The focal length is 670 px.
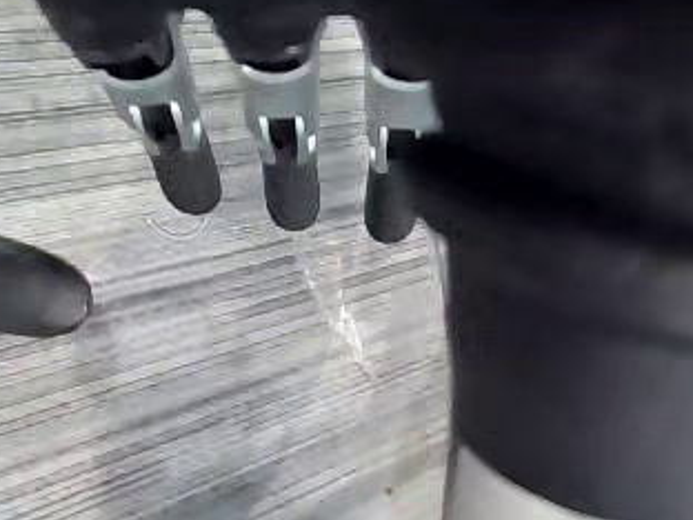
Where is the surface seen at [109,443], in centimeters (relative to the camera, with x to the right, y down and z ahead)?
(-18.8, 14.6, 52.5)

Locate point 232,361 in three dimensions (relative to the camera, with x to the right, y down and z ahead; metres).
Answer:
(-0.099, 0.089, 0.579)

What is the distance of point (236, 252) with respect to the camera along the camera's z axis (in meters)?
0.582

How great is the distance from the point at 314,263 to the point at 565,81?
1.897 feet

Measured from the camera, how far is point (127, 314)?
53.4cm

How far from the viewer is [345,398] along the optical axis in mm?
641

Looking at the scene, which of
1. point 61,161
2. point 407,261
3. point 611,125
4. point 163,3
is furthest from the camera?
point 407,261

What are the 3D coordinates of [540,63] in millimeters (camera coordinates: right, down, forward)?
(13, -13, 47)

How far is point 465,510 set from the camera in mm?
65

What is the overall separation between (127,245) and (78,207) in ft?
0.144

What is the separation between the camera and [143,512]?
0.537 m

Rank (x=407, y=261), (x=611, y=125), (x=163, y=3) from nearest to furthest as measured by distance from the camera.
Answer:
(x=611, y=125)
(x=163, y=3)
(x=407, y=261)

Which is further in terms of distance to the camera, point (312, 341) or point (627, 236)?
point (312, 341)

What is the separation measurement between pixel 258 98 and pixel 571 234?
9.4 centimetres

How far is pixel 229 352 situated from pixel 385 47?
0.538 m

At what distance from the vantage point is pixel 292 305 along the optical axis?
610 millimetres

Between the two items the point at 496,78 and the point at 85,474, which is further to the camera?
the point at 85,474

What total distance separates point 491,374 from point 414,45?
2.8 cm

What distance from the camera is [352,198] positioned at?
0.643 meters

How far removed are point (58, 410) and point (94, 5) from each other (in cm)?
49.3

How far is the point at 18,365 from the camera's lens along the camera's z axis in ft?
1.622

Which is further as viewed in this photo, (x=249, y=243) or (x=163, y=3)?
(x=249, y=243)

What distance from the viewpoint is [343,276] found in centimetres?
64.0
